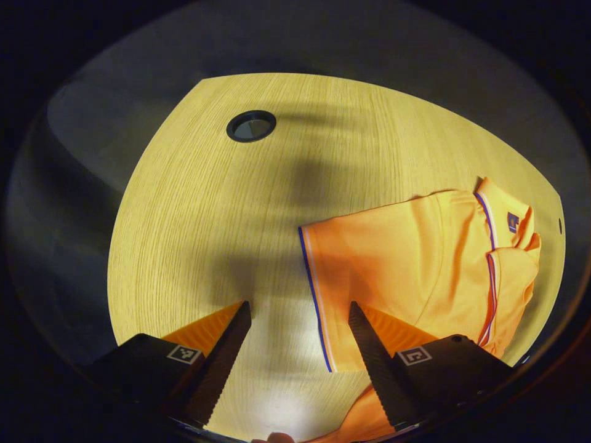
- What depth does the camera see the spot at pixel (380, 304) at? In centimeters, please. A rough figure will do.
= 15
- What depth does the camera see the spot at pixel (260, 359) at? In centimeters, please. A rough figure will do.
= 14
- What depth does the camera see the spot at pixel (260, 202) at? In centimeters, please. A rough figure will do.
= 18
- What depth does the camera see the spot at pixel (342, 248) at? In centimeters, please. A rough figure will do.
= 16
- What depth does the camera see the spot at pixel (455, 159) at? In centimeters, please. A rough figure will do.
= 18
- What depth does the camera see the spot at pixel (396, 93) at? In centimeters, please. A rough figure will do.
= 21
